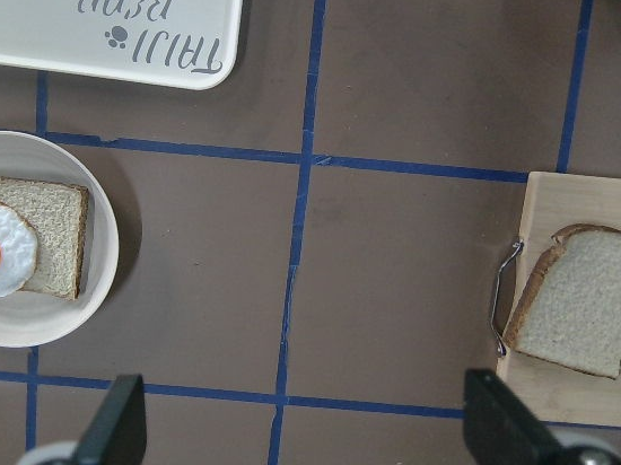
1. If you were moving the bread near <565, 323> instead, would you move it left or right, as the camera sees it, to put it dead centre?
A) right
B) left
B
2. Suppose the planner flips the frame vertically. Which side, right or left, holds the bread near <565, 323>?
A) right
B) left
A
